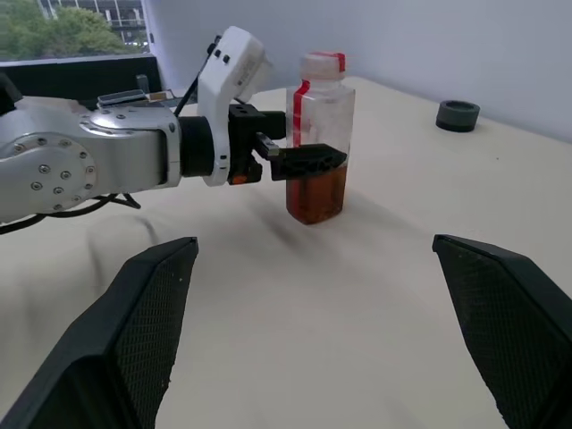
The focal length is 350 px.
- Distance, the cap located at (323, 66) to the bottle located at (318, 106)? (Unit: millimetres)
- 34 mm.
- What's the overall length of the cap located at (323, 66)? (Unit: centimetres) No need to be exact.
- 4 cm.
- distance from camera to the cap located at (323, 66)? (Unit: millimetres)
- 307 mm.
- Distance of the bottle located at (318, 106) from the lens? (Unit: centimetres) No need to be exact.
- 32 cm.
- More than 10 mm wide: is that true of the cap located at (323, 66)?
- Yes.
